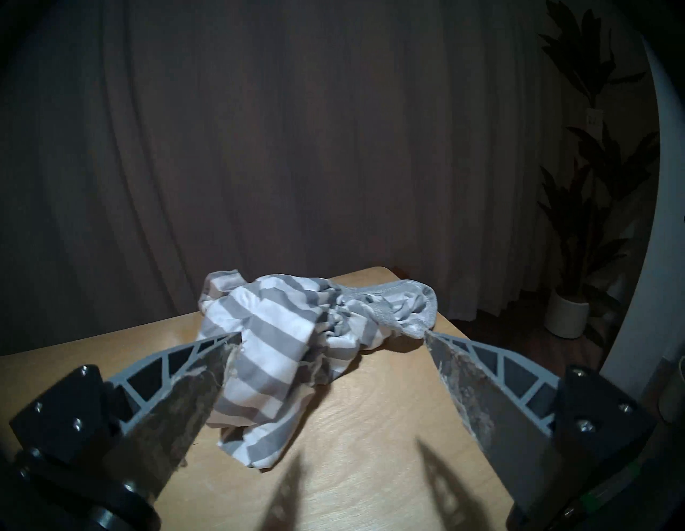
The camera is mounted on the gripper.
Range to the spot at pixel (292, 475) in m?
0.170
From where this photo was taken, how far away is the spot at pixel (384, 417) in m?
0.208
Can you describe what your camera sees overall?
A crumpled cloth with grey and white stripes lies on a light wooden table, with two gripper fingers reaching in from either side. Behind the table hangs a long, dark curtain, and a tall potted plant stands on the floor to the right.
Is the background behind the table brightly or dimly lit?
Dimly lit
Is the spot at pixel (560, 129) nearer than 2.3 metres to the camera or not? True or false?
True.
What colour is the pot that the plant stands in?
White or off-white
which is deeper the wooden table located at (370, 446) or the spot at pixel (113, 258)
spot at pixel (113, 258)
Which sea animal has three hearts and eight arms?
An octopus
